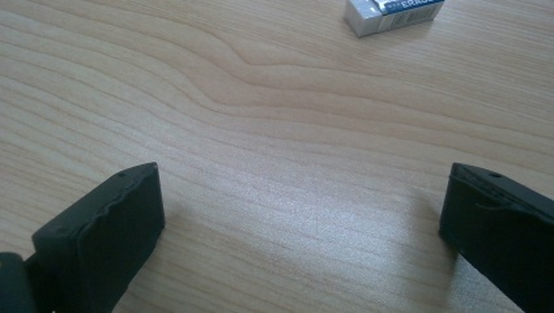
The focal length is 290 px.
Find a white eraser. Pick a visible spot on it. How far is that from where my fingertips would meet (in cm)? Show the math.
Where the fingertips would meet: pixel (298, 172), depth: about 11.2 cm
White eraser: pixel (374, 16), depth: about 12.8 cm
Forward = object depth - fingertip depth = 12.8 - 11.2 = 1.6 cm
Right of the fingertips: about 3.5 cm
Down from the fingertips: about -7.0 cm
Total distance = sqrt(forward^2 + right^2 + down^2) = sqrt(1.6^2 + 3.5^2 + (-7.0)^2) = 8.0 cm
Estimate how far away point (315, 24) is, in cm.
14.0
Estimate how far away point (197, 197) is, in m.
0.101
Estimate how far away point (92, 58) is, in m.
0.131
